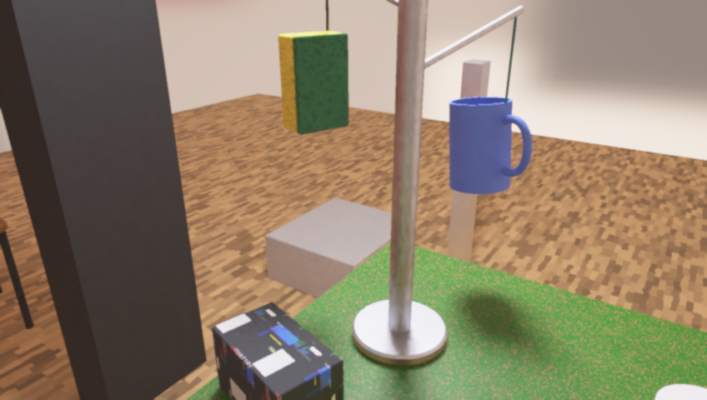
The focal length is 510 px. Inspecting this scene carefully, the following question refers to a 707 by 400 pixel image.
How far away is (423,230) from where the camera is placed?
286.0 centimetres

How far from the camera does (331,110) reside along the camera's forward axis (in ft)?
1.881

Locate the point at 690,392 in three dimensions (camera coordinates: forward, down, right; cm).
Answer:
(37.2, 14.2, 24.8)

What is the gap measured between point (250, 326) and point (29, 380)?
171.6cm

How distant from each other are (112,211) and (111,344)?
41.1 centimetres

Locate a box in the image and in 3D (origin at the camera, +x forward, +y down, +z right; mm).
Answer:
[274,359], at (453, 143, -71)

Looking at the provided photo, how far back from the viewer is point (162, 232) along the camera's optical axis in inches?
61.70

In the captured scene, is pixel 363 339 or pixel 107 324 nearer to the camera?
pixel 363 339

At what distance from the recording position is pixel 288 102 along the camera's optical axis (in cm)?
56.3

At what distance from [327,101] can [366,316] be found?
260mm

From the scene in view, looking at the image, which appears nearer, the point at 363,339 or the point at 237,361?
the point at 237,361

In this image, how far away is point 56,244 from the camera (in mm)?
1383

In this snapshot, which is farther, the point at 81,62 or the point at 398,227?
the point at 81,62

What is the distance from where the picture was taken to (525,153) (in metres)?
0.572

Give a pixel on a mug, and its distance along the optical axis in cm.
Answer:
[484,144], 59.2 cm

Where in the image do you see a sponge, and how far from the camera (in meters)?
[314, 81], 0.548 meters

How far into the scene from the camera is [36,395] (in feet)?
5.599

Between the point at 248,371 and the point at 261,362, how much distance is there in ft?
0.042

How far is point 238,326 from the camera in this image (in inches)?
19.60

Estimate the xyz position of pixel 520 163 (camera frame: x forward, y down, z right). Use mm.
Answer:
(581, -42, 192)
